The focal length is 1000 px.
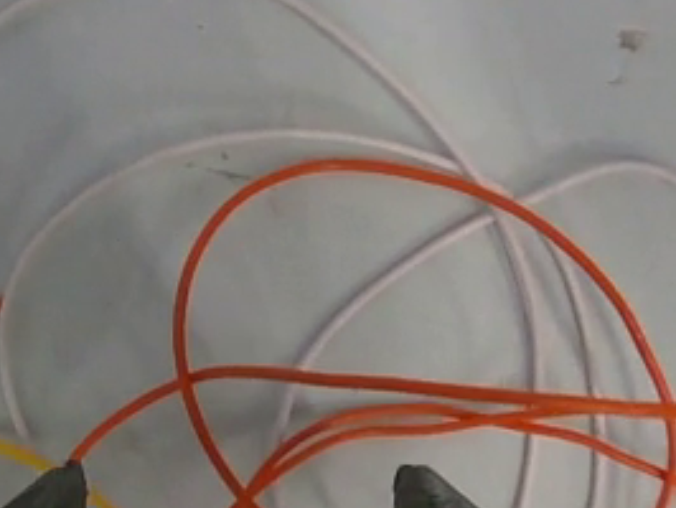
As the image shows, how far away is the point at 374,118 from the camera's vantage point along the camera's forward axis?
0.171m

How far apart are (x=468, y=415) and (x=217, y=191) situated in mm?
60

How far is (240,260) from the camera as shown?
170 millimetres

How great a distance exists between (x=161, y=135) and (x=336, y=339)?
46 millimetres

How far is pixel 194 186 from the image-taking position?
0.551ft

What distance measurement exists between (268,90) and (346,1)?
19 mm

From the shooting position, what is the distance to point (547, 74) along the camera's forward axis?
17.4 centimetres

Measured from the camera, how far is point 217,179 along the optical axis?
16.8 centimetres

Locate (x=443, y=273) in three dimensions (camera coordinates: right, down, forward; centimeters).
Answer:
(1.8, 0.4, 17.6)

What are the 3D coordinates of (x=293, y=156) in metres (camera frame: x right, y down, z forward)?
(-0.008, -0.016, 0.170)

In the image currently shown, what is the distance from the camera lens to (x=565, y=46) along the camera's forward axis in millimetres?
174

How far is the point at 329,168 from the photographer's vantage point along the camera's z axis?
0.170m

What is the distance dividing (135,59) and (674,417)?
11.4 cm

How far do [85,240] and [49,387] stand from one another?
1.05 inches

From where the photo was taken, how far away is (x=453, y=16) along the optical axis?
0.171 meters

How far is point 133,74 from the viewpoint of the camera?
0.540ft

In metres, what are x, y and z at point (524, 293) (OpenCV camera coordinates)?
(0.032, 0.007, 0.177)

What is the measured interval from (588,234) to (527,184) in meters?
0.014
